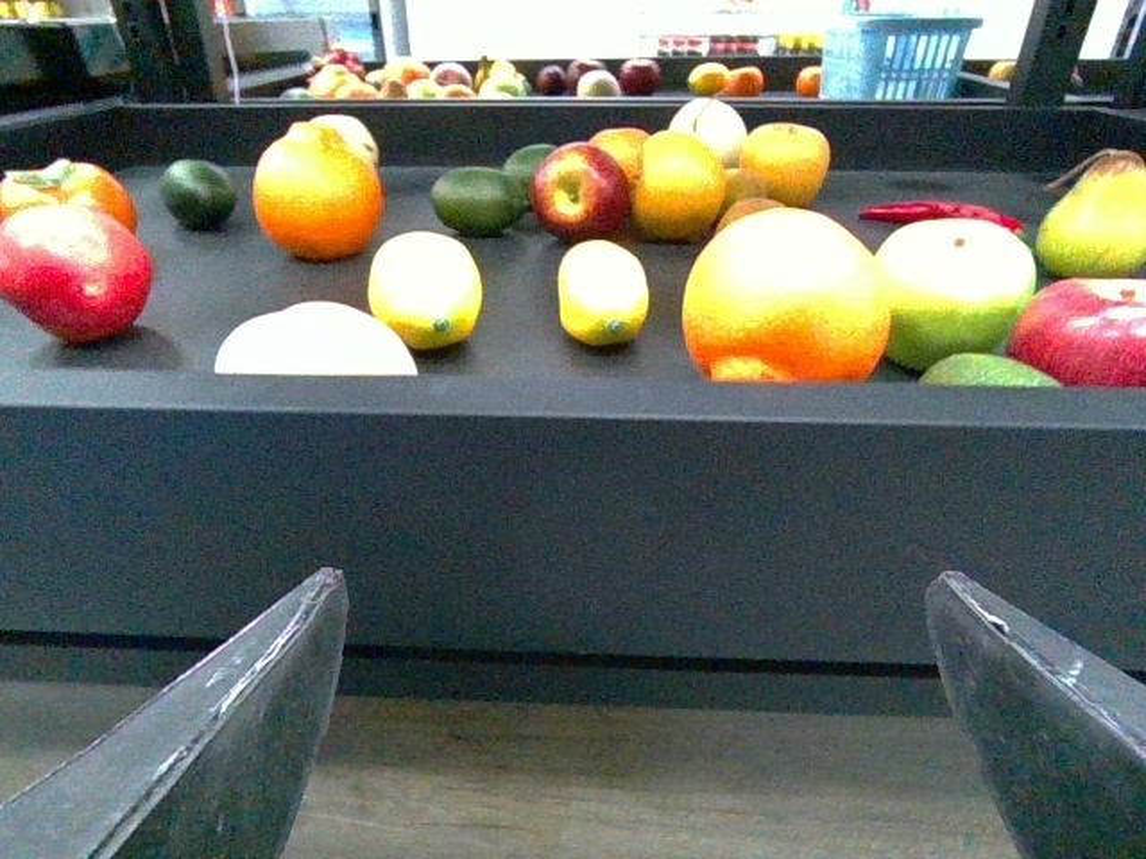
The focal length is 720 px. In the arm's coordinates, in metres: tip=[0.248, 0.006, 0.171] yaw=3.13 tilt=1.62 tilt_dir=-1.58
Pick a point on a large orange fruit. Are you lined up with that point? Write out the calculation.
Large orange fruit: at (786, 297)
Going straight down, the gripper lands: below the image
Gap right in the image ≈ 0.077 m
Gap up in the image ≈ 0.200 m
Image right, in the arm's axes = (cos(yaw), sin(yaw)) = (cos(3.13), sin(3.13)) = (-1.000, 0.012)
Image up, in the arm's axes = (-sin(yaw), cos(yaw)) = (-0.012, -1.000)
Move = gap right · image right + gap up · image up = 0.077 · (-1.000, 0.012) + 0.200 · (-0.012, -1.000) = (-0.079, -0.199) m
New position = tip + move = (0.248, 0.006) + (-0.079, -0.199) = (0.169, -0.193) m
Length of the move = √((-0.079)² + (-0.199)²) = 0.214 m
Lined up (within 0.02 m)? 0.214 ≥ 0.02, so no
